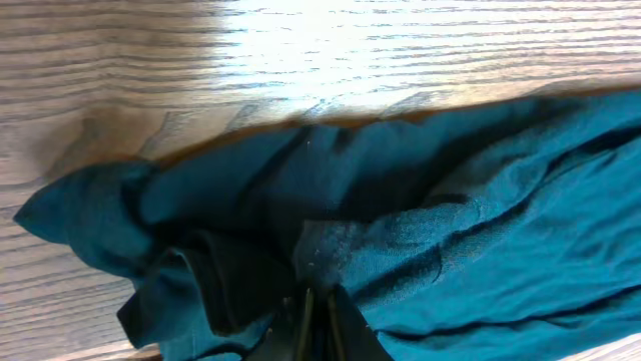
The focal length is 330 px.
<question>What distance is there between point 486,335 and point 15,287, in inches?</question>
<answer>About 11.7in, straight-line.</answer>
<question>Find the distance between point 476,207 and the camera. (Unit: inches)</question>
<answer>7.2in from the camera.</answer>
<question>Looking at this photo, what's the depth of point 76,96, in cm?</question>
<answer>The depth is 12.2cm.</answer>
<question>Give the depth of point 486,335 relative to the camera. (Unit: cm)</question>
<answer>Its depth is about 25.1cm.</answer>
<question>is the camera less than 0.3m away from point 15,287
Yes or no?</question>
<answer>Yes</answer>
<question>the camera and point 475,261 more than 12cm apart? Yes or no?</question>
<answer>Yes</answer>
